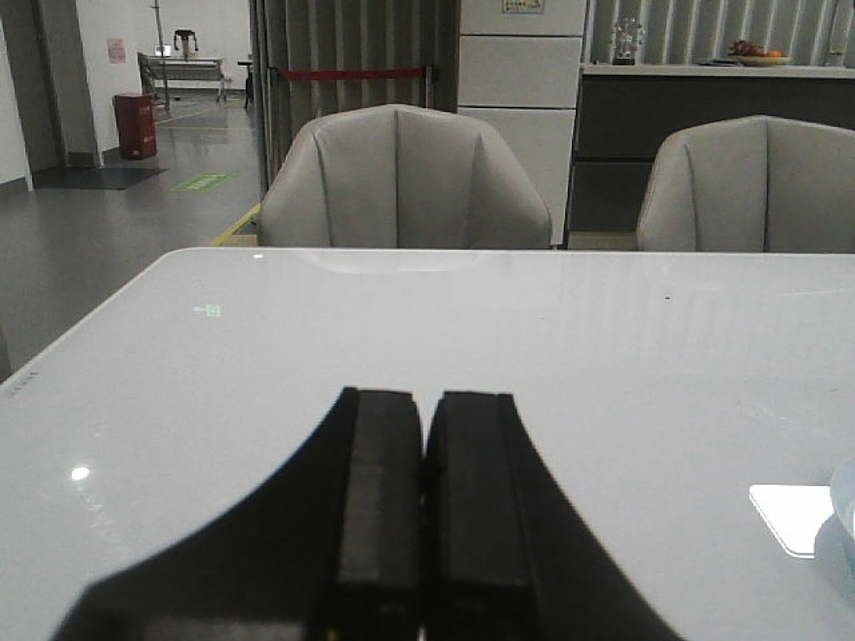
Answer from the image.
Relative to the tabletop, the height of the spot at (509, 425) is 21.0 centimeters.
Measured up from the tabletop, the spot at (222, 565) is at 21.5 centimeters.
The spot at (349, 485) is 21.1 centimeters above the tabletop.
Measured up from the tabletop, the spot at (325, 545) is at 21.3 centimeters.
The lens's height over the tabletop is 26.6 centimeters.
